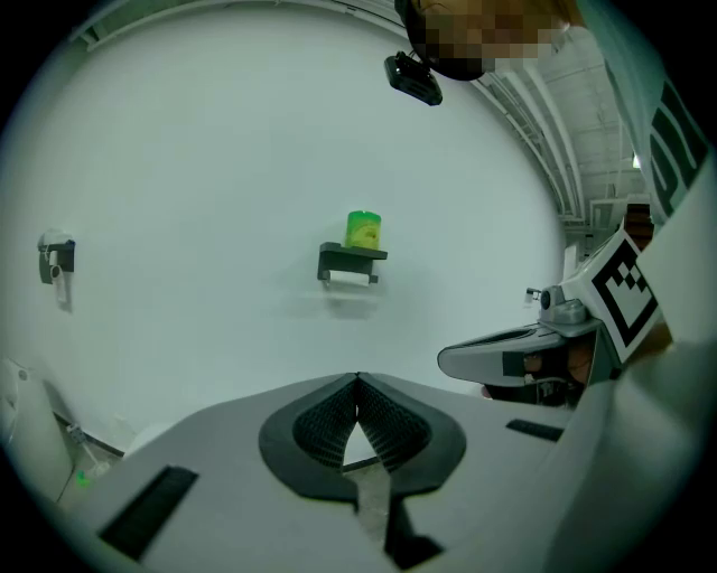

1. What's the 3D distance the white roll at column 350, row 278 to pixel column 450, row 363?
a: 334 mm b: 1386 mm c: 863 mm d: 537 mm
a: 334 mm
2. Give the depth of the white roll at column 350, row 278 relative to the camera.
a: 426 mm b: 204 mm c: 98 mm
a: 426 mm
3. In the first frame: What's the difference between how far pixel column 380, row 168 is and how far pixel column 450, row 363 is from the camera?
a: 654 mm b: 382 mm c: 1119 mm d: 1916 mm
b: 382 mm
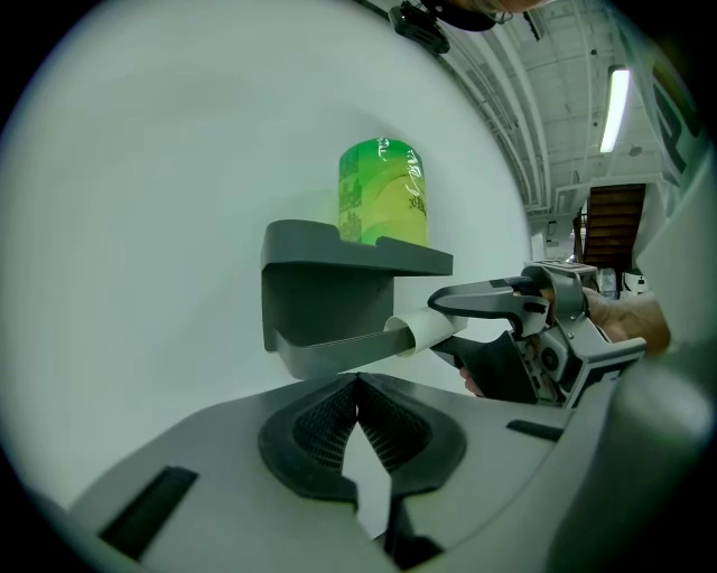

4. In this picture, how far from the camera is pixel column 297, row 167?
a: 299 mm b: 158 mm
b: 158 mm
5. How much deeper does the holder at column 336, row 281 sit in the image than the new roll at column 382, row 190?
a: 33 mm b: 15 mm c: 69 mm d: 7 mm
c: 69 mm
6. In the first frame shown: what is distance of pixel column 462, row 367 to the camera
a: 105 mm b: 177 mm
a: 105 mm
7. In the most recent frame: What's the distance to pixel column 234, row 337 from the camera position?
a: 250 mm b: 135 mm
b: 135 mm
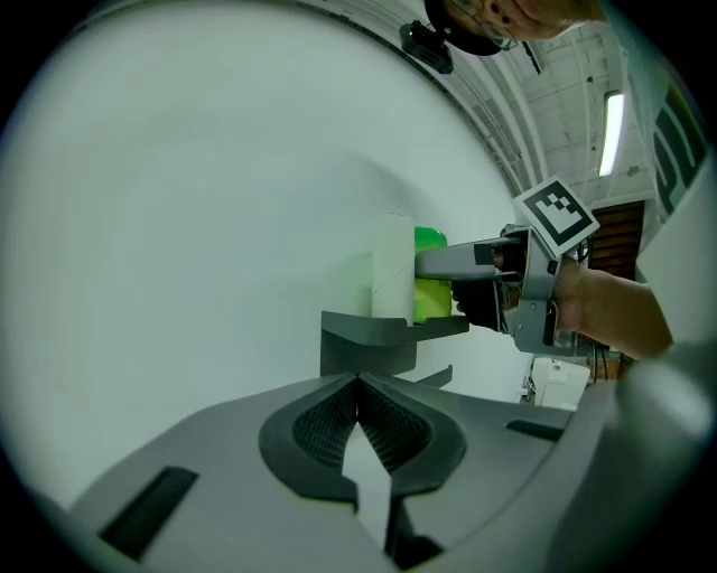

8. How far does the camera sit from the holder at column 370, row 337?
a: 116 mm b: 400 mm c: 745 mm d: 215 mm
a: 116 mm
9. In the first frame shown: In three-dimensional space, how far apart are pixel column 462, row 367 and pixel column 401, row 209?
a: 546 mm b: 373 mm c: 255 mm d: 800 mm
a: 546 mm
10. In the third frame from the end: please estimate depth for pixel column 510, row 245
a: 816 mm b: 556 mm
a: 816 mm
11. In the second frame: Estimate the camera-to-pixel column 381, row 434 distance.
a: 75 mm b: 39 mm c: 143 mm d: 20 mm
a: 75 mm
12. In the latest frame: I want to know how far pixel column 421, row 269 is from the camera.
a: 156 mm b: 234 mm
a: 156 mm
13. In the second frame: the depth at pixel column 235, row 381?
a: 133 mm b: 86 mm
a: 133 mm
